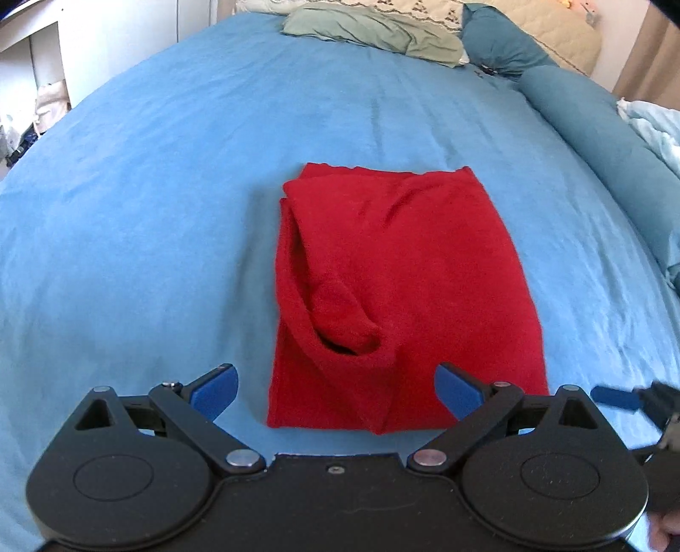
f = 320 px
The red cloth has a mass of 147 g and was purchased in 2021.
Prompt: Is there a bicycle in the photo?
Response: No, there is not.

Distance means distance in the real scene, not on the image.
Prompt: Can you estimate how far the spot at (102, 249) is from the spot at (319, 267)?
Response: 20 cm

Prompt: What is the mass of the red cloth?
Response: The red cloth has a mass of 147 g.

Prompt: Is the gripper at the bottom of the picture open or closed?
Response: The gripper is open.

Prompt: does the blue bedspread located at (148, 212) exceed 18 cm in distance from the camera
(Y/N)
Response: Y

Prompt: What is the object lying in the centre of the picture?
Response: It is a folded red cloth.

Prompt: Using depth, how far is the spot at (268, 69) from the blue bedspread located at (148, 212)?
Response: 45 cm

